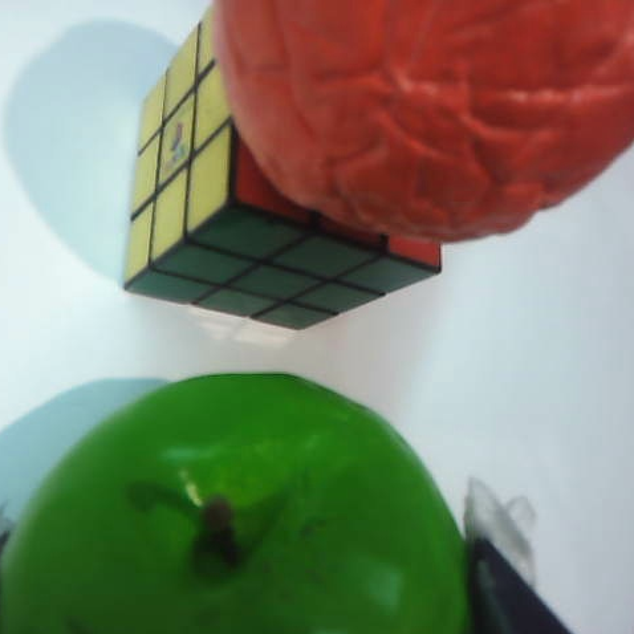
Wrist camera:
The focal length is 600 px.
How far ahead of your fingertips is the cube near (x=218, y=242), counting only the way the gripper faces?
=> Estimated 0.051 meters.
